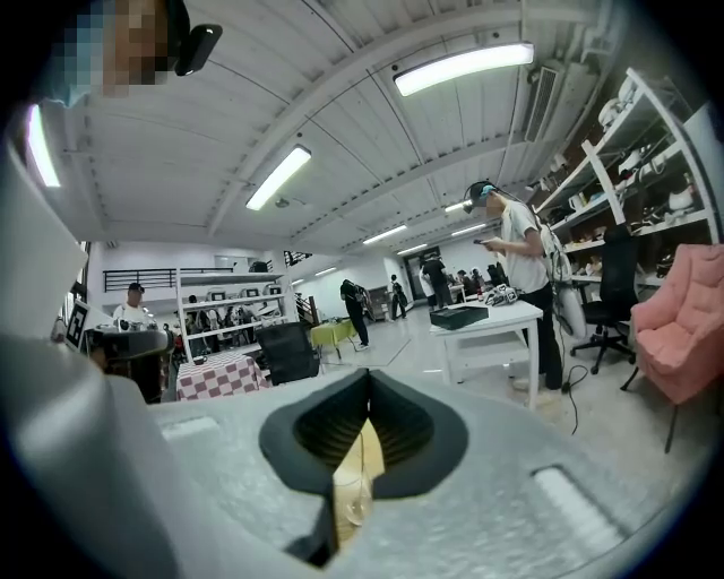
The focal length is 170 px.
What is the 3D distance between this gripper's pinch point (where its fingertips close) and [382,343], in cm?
392.2

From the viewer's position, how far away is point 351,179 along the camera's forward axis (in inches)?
106.07

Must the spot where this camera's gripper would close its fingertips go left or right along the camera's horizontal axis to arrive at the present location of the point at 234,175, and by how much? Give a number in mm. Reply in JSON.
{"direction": "left", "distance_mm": 1752}

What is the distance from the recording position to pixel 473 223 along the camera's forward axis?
14.784 feet

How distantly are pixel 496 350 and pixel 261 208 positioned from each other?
388.1 cm

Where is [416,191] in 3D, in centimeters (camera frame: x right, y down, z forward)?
(117.8, -218.7, 352.7)

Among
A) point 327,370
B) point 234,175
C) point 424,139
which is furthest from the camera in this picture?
point 327,370

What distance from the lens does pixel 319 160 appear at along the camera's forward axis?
6.831ft

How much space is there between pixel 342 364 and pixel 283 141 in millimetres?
3545

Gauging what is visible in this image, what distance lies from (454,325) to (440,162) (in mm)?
2937

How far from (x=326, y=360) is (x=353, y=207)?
3.26m

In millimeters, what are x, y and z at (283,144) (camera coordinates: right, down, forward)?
(-1001, -1761, 1625)

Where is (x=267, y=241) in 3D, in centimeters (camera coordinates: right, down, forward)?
(-247.4, -117.3, 394.1)

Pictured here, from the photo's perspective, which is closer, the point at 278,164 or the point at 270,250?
the point at 278,164

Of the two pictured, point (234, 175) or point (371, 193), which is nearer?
point (234, 175)

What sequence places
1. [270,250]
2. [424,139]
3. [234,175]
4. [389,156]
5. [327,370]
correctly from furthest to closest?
1. [270,250]
2. [327,370]
3. [389,156]
4. [424,139]
5. [234,175]

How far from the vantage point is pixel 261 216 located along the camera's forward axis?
10.107 ft

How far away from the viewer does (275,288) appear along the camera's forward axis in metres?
3.59

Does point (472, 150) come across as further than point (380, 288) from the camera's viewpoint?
No

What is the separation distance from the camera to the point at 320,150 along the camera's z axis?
1.92 meters

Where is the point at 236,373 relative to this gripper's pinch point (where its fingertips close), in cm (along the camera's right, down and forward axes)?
(-104.9, 65.9, 103.0)

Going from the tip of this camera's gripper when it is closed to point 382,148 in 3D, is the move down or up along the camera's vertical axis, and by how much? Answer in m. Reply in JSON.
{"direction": "up", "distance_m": 2.081}

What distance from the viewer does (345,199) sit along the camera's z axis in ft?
10.83

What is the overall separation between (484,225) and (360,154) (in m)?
4.30

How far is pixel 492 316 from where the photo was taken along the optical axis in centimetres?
84.8

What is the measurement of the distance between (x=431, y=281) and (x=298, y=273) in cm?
409.6

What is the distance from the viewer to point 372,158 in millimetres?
2284
